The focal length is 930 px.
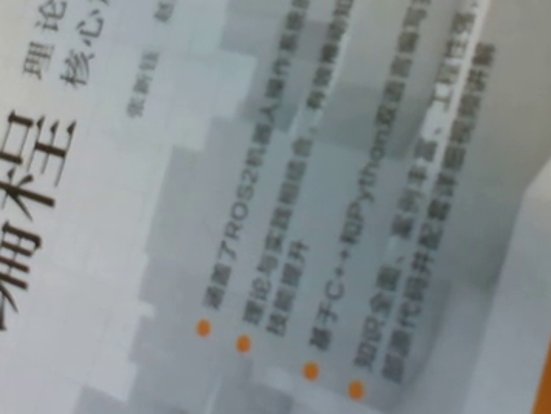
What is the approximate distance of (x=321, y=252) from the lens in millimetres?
150

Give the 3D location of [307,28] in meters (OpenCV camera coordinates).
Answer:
(0.006, -0.030, 0.158)

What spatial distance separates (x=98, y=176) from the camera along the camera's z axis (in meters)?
0.17

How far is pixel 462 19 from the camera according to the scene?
0.473ft

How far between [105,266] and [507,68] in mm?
80

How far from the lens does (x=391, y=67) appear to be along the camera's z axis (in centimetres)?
14.8

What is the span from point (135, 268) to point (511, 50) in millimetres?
76

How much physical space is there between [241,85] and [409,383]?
0.192 ft

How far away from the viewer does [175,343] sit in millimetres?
162

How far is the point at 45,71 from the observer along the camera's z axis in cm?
18.7

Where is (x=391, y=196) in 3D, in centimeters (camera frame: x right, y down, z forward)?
(1.8, -0.2, 14.6)

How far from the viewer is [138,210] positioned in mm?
170

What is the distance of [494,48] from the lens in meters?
0.14

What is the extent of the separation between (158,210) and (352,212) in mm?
38

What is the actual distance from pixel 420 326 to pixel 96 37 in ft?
0.28

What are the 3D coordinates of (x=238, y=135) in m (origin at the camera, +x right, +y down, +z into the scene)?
(-0.006, -0.012, 0.161)

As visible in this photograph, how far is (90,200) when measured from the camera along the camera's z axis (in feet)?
0.57
